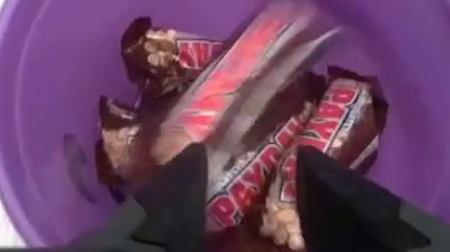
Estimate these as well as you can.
Is the dark bar at (245, 87) still farther away than 3 cm along the line the tool tip is pointing?
=> yes
